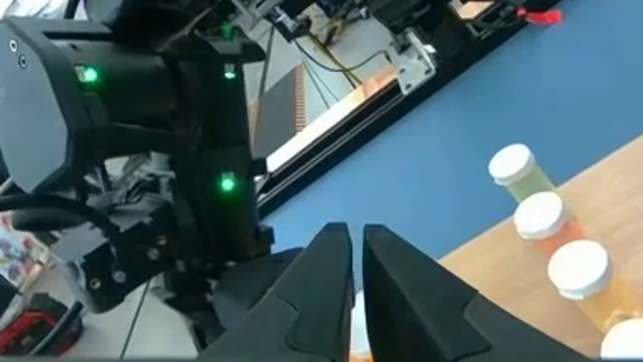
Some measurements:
(1) what is distance of pixel <405, 92> to the camera
Answer in millimeters. No need to be exact.
Solution: Roughly 685 millimeters
(2) From where the camera stands, is pixel <567, 164> or pixel <107, 269> closer?
Solution: Pixel <107, 269>
(3) what depth is pixel <162, 72> at
Answer in millimeters. No need to be exact.
Solution: Roughly 259 millimeters
(4) Along the viewing direction, how far away is pixel <358, 154>? Answer in millimeters. No need to be exact.
Solution: Roughly 706 millimeters
(5) Which one is closer to the lens, pixel <144, 249> or pixel <346, 267>, in this image?
Solution: Pixel <346, 267>
